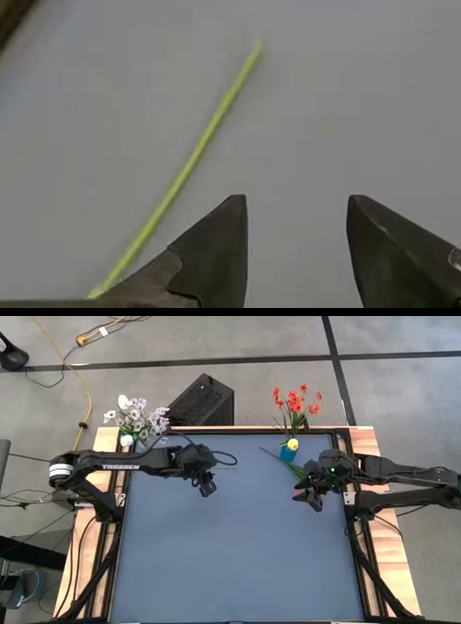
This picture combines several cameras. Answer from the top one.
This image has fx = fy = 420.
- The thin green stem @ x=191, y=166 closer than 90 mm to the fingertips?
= No
